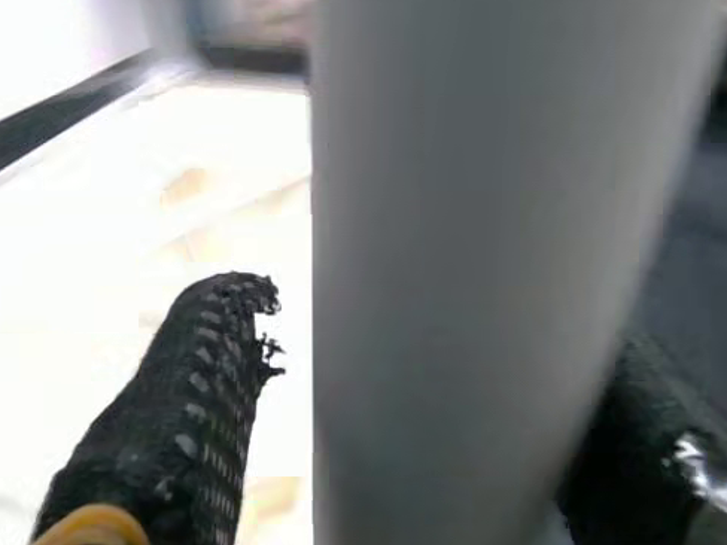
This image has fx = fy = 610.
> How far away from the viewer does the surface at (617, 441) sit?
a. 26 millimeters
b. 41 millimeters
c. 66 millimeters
c. 66 millimeters
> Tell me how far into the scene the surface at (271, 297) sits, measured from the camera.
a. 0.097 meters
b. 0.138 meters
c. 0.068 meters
a. 0.097 meters
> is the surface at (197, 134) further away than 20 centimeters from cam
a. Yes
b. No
a. Yes
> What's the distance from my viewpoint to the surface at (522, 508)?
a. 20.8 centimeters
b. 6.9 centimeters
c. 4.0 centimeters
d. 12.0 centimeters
b. 6.9 centimeters
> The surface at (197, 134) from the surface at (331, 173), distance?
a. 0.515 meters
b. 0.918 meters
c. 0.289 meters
a. 0.515 meters
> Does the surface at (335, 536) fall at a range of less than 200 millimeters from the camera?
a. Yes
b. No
a. Yes
